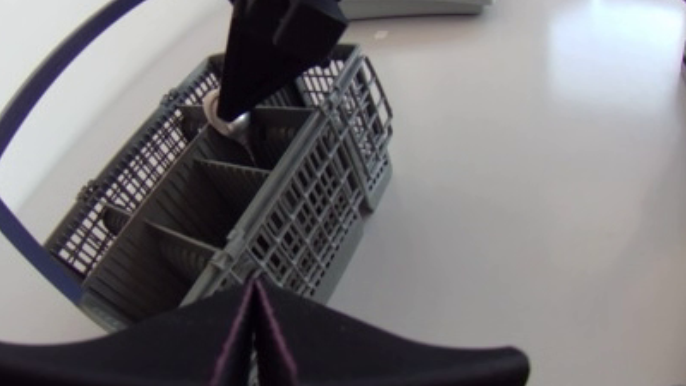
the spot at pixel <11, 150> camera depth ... 477 millimetres
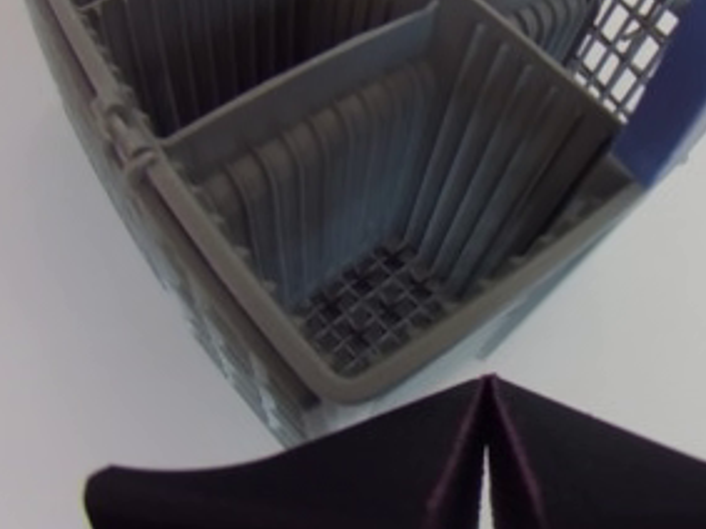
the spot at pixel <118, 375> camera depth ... 190 millimetres
